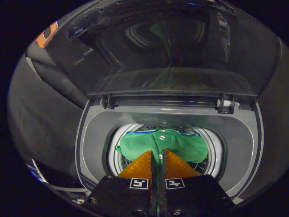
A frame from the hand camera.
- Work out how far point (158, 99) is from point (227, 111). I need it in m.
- 0.125 m.
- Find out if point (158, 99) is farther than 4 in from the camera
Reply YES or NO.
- YES.
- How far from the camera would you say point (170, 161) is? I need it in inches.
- 4.2 in.
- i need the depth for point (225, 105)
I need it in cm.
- 12.6 cm.
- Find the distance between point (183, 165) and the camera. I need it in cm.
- 9.2 cm.
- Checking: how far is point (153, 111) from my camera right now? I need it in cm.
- 17.4 cm.
